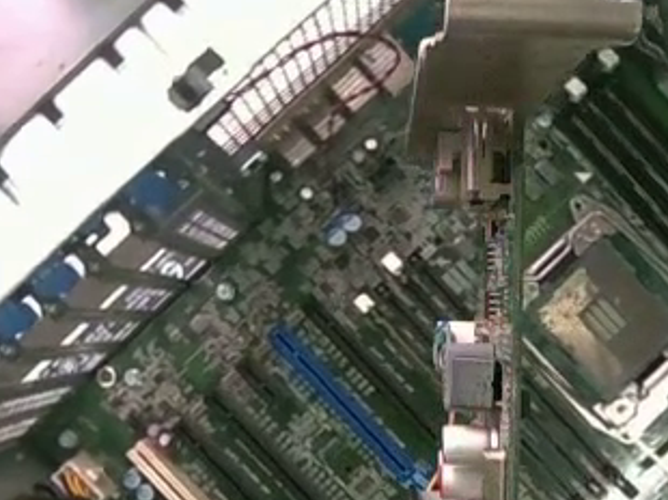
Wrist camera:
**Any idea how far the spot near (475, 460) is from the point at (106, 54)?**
0.345 metres

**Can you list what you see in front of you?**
I see a green circuit board with slots, a CPU socket, small electronic components, a card seen edge-on and part of a metal case.

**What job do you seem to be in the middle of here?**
I seem to be working inside an open computer, perhaps fitting or removing a circuit card.

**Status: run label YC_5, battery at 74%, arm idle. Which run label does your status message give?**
The run label is YC_5.

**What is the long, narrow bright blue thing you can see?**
An expansion card slot

